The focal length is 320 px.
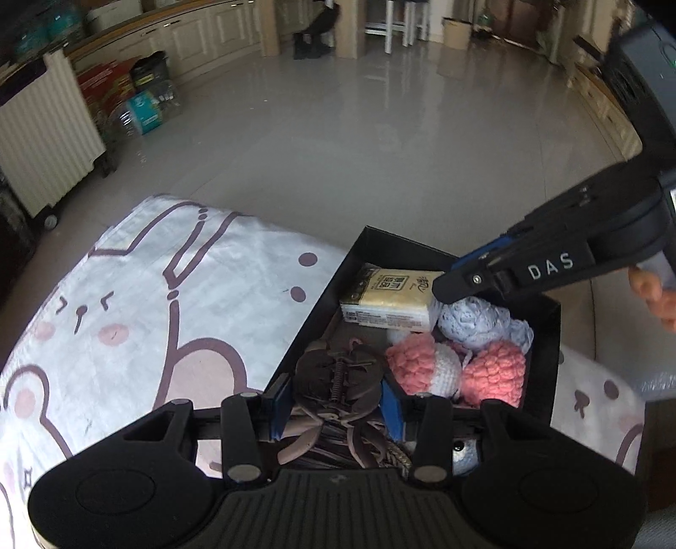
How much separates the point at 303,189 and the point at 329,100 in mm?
566

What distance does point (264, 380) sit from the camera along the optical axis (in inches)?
10.00

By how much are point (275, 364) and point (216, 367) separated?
0.178ft

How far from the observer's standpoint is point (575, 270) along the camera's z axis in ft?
0.341

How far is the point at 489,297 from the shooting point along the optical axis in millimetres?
243

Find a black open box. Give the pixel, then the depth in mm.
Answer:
[405, 243], 245 mm

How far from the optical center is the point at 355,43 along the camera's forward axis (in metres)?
1.253

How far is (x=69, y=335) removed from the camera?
280mm

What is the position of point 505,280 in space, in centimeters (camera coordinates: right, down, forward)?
(8.0, -1.3, 13.3)

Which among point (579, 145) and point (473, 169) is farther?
point (579, 145)

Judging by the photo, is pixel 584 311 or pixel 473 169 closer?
pixel 584 311

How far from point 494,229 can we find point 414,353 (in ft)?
1.665

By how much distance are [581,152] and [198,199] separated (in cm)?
132.7

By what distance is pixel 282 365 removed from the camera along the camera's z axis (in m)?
0.195

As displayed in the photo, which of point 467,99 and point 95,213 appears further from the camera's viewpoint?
point 467,99

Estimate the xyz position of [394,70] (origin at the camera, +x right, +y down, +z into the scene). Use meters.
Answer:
(0.283, -1.160, 1.195)

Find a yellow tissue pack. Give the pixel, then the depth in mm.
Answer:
(389, 295), 239 mm

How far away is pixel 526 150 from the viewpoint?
77.9cm

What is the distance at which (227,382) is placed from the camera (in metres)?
0.253
